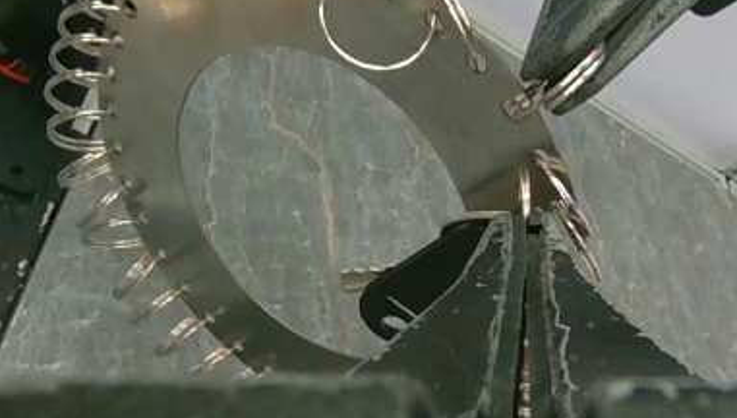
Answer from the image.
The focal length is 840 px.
What's the range from the camera to point column 480, row 119 in centimeters?
=> Looks like 16.0 cm.
i need the depth for point column 107, row 43
[centimeters]
=> That's 19.0 cm.
Measured from the camera, is point column 360, row 132 farther than point column 685, row 82? Return a boolean.
=> False
Would point column 525, row 37 be more than 200 cm from the camera in this shot? Return a boolean.
=> False
Estimate depth: point column 180, row 0. [centimeters]
=> I'd estimate 18.0 cm.
How far away does point column 529, row 120 sit from the point where this was shot in centimeters?
=> It's roughly 15.7 cm from the lens.
